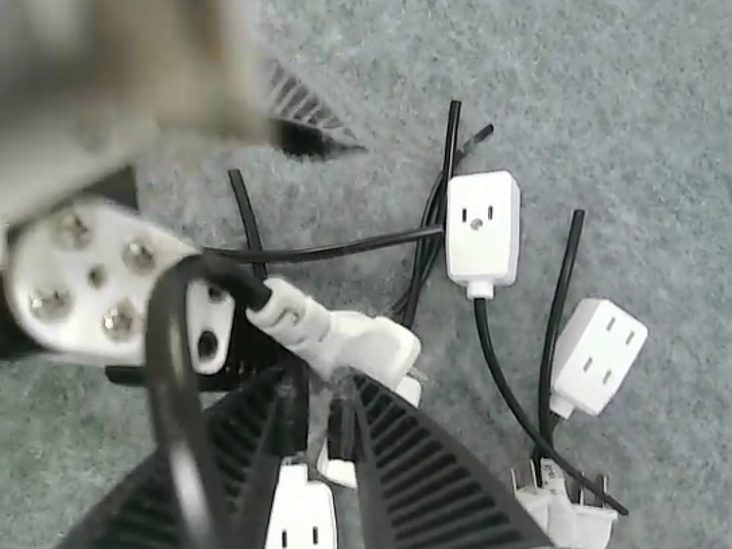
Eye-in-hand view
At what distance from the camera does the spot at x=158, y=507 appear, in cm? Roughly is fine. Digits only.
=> 8
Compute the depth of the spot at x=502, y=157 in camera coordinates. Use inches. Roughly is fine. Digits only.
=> 12
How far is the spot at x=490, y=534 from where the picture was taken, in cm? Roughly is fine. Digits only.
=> 8
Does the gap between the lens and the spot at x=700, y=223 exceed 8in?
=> Yes.
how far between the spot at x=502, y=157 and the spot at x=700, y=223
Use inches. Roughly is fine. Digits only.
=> 5
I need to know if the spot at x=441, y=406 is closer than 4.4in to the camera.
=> No.
